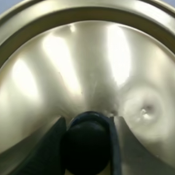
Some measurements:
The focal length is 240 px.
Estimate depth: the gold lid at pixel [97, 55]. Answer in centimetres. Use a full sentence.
Seen from the camera, the gold lid at pixel [97, 55] lies at a depth of 15 cm.
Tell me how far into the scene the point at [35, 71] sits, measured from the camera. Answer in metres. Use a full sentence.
The camera is separated from the point at [35, 71] by 0.16 m.
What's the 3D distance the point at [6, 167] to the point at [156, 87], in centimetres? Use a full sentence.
The distance from the point at [6, 167] to the point at [156, 87] is 10 cm.
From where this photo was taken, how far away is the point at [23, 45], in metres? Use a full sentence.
The estimated depth of the point at [23, 45] from the camera is 0.16 m.
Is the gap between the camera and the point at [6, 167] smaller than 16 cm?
Yes.
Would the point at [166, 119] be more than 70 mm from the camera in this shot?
Yes.
